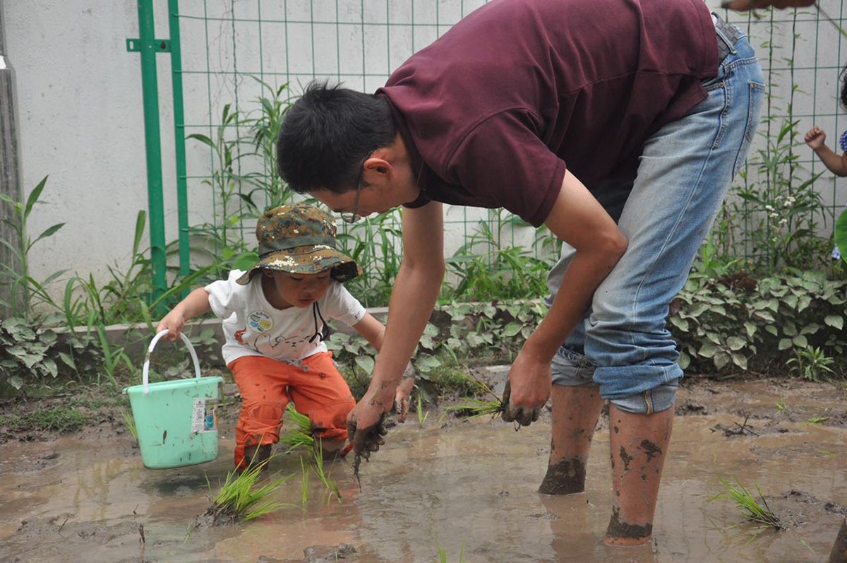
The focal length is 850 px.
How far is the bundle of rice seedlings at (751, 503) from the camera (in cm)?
233.0
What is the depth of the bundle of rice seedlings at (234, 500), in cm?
246.9
